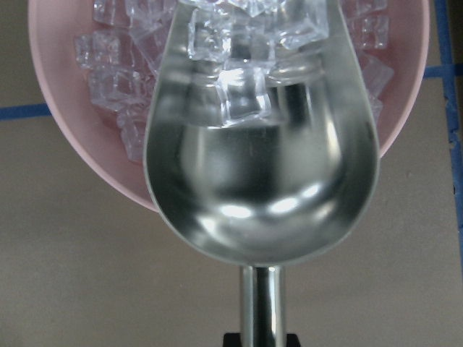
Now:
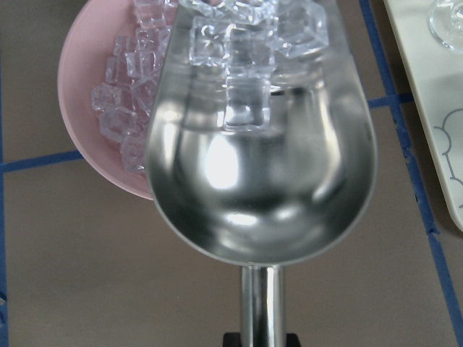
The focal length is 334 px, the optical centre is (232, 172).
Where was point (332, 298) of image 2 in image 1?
[349, 292]
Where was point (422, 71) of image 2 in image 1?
out of view
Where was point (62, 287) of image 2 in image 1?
[44, 268]
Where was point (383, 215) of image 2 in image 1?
[416, 206]
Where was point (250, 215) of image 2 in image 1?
moved
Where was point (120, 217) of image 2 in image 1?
[113, 192]
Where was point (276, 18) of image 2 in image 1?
moved
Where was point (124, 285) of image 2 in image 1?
[118, 269]
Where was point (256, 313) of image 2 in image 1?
moved
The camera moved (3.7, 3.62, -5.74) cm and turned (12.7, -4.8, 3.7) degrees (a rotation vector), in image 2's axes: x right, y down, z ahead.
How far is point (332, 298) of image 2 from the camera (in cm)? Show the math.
Same point in image 1: (349, 292)
Lens distortion: small
With the camera's turn undone = (349, 292) rotated by (-12.7, 4.8, -3.7) degrees = (409, 381)
Disparity in y = 381 - 298 = 83 px
Pixels from centre = 381 - 172 = 209 px
Depth = (focal length * move down - pixels from centre * move ahead) / disparity = (334 * 3.62 - 209 * (-5.74)) / 83 = (1209.08 - (-1199.66)) / 83 = 2408.74 / 83 = 29.0 cm
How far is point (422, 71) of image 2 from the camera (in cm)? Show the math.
Same point in image 1: out of view, so can't triangulate
Estimated depth ~ 32.7 cm
